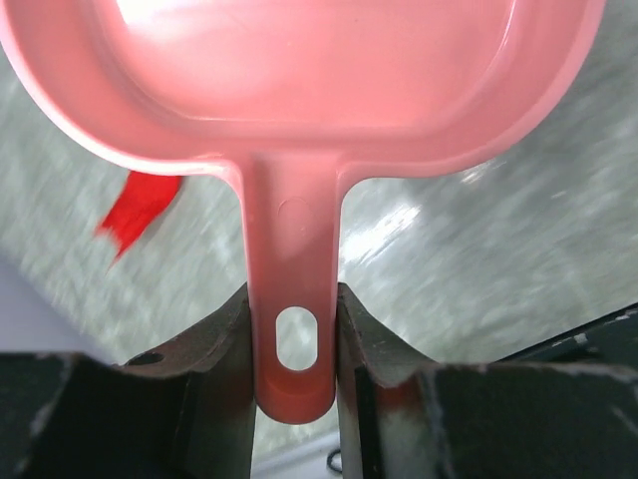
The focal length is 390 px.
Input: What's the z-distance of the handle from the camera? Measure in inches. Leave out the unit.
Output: 3.9
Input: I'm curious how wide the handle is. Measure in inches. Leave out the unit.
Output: 1.0
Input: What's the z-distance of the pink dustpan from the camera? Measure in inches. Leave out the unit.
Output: 4.7
